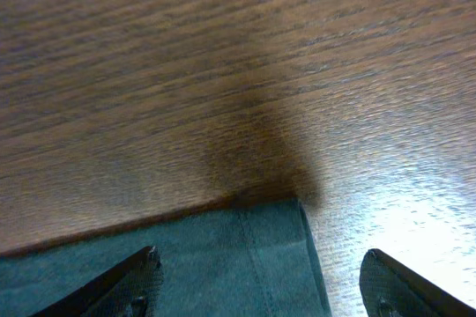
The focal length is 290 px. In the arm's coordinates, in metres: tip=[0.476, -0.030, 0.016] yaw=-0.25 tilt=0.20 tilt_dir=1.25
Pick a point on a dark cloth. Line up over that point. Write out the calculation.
Dark cloth: at (241, 265)
Going straight down, the gripper lands at: (260, 230)
Offset right in the picture ≈ -0.008 m
Offset up in the picture ≈ -0.017 m
Picture right, in the arm's axes = (cos(yaw), sin(yaw)) = (cos(-0.25), sin(-0.25)) = (0.969, -0.247)
Picture up, in the arm's axes = (-sin(yaw), cos(yaw)) = (0.247, 0.969)
Move = offset right · picture right + offset up · picture up = -0.008 · (0.969, -0.247) + (-0.017) · (0.247, 0.969) = (-0.012, -0.014) m
Goal = tip + move = (0.476, -0.030) + (-0.012, -0.014) = (0.464, -0.044) m
Distance to move = √((-0.012)² + (-0.014)²) = 0.018 m
Already lined up (within 0.02 m)? 0.018 < 0.02, so yes
